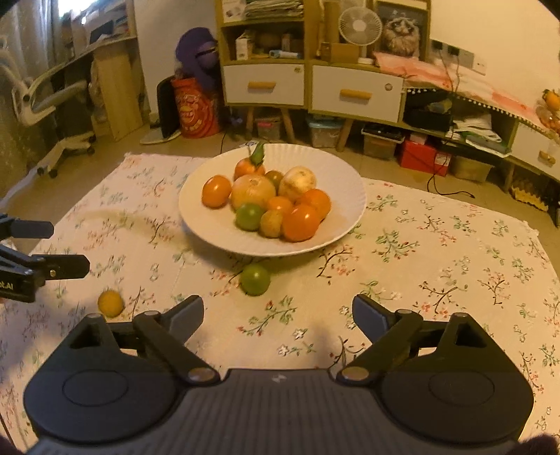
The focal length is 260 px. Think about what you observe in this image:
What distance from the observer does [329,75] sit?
0.86m

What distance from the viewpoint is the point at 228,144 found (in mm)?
1191

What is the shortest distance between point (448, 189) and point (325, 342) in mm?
1020

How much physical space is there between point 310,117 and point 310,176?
92.9 cm

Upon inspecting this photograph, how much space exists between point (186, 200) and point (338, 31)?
3.425 ft

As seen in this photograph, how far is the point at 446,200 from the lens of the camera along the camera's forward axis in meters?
0.33

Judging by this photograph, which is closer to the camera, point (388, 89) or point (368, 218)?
point (368, 218)

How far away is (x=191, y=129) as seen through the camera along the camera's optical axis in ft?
4.14

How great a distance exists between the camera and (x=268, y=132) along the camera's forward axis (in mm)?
1180

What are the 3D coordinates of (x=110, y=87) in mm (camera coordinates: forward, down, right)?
(1221, -980, -1090)

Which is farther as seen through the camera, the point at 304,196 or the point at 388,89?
the point at 388,89

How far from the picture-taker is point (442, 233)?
27.5cm

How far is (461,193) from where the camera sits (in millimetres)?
886

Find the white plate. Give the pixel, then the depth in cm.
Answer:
[213,231], 25.0 cm

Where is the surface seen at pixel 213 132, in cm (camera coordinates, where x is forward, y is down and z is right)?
(129.8, -57.1, -34.9)

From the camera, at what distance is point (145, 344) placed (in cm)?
6.9

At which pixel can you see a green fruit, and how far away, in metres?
(255, 278), 0.227 metres

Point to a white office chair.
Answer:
(33,117)

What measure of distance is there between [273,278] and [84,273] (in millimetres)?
171

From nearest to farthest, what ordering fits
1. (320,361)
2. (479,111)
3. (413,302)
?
(320,361) < (413,302) < (479,111)
